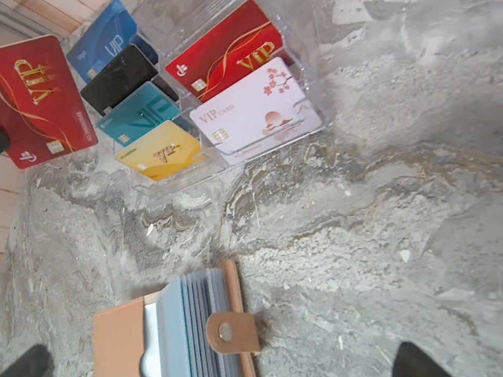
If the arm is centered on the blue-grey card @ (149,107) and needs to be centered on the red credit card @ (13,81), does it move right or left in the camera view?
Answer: Left
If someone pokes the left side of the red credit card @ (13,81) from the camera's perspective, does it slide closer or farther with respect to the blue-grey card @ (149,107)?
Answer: Closer
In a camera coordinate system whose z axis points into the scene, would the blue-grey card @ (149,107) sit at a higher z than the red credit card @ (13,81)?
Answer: Yes
